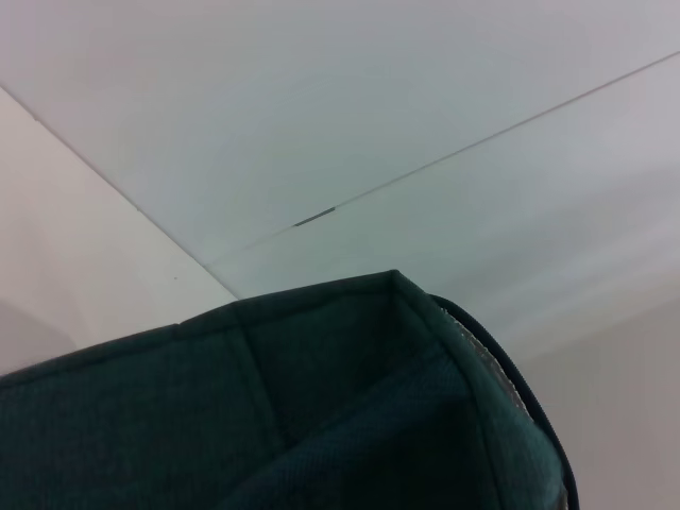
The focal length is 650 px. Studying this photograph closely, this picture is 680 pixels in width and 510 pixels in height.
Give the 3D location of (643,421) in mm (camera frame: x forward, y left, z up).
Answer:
(1540, -730, -385)

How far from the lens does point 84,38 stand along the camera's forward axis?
376mm

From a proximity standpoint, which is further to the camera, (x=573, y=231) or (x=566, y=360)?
(x=566, y=360)

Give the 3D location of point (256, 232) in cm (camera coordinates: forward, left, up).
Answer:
(62.2, 7.4, 2.5)

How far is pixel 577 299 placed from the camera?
4.091 feet

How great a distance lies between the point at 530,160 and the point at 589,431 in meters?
1.080

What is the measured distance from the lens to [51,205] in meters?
0.384

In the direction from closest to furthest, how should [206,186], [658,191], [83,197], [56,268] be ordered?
1. [56,268]
2. [83,197]
3. [206,186]
4. [658,191]

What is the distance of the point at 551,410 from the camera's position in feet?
5.153

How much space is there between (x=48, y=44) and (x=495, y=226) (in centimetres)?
57.5

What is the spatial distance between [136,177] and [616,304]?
119.8 centimetres

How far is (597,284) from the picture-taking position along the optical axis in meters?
1.204

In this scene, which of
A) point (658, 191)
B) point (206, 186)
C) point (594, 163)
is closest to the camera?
point (206, 186)

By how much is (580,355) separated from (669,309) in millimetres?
245

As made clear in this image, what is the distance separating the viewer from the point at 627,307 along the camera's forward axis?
147.7 centimetres

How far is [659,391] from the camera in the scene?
5.089 ft

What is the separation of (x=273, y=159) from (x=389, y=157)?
4.54 inches

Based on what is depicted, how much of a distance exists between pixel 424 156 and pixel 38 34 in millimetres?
353

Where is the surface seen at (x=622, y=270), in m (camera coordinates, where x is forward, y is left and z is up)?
(1.175, -0.519, -0.022)

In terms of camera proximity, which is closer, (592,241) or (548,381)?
(592,241)

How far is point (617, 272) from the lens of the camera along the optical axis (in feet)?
3.872

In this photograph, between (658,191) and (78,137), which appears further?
(658,191)

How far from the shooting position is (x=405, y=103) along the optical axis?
531mm
